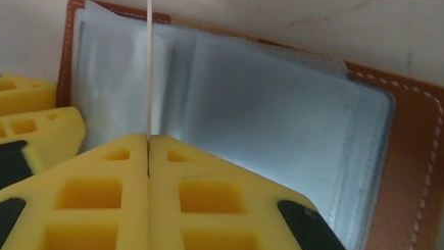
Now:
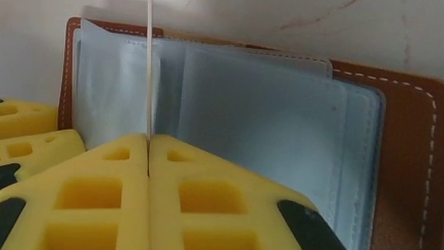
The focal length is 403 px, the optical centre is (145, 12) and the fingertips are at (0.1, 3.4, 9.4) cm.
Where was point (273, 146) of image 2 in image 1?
[280, 134]
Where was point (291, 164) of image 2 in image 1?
[298, 156]
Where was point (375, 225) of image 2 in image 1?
[376, 211]
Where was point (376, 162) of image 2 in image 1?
[381, 157]
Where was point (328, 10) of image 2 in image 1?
[337, 11]
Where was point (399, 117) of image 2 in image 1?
[403, 117]
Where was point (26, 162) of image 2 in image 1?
[31, 139]
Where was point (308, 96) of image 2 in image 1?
[319, 92]
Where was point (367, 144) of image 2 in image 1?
[375, 140]
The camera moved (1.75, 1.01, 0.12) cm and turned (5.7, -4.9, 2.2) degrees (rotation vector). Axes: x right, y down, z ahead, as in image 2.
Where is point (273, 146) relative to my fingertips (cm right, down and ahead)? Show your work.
Same point in image 1: (280, 134)
Lens distortion: small
Corrected for the turn = (280, 134) rotated by (-5.7, 4.9, -2.2) degrees = (331, 178)
Shift in x = 331 - 273 = 58 px
Pixels from centre = 331 - 145 = 186 px
Depth = (focal length * move right - pixels from centre * move ahead) / shift = (403 * 1.75 - 186 * 0.12) / 58 = (705.25 - 22.32) / 58 = 682.93 / 58 = 11.8 cm
Right of the camera = (x - centre x) * depth / focal length = (273 - 145) * 11.8 / 403 = 3.7 cm
Down from the camera = (y - centre y) * depth / focal length = (146 - 12) * 11.8 / 403 = 3.9 cm
Offset = (right, down, depth) - fingertips = (3.7, 3.9, 11.8) - (0.1, 3.4, 9.4) = (3.6, 0.5, 2.4) cm
Between the fingers? no
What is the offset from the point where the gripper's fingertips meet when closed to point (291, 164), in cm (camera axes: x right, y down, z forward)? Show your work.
Same point in image 1: (298, 156)
Lens distortion: small
Corrected for the turn = (298, 156) rotated by (-5.7, 4.9, -2.2) degrees = (353, 203)
Shift in x = 353 - 291 = 62 px
Pixels from centre = 353 - 145 = 208 px
Depth = (focal length * move right - pixels from centre * move ahead) / shift = (403 * 1.75 - 208 * 0.12) / 62 = (705.25 - 24.96) / 62 = 680.29 / 62 = 11.0 cm
Right of the camera = (x - centre x) * depth / focal length = (291 - 145) * 11.0 / 403 = 4.0 cm
Down from the camera = (y - centre y) * depth / focal length = (164 - 12) * 11.0 / 403 = 4.1 cm
Offset = (right, down, depth) - fingertips = (4.0, 4.1, 11.0) - (0.1, 3.4, 9.4) = (3.9, 0.7, 1.6) cm
Between the fingers? maybe
